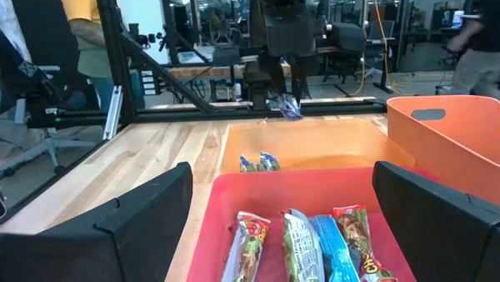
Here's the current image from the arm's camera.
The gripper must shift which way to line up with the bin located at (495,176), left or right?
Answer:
Right, that's it.
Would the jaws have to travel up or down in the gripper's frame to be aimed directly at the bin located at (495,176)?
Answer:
It's down.
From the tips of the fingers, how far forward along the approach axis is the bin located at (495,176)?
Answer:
I'd say 10.8 cm.
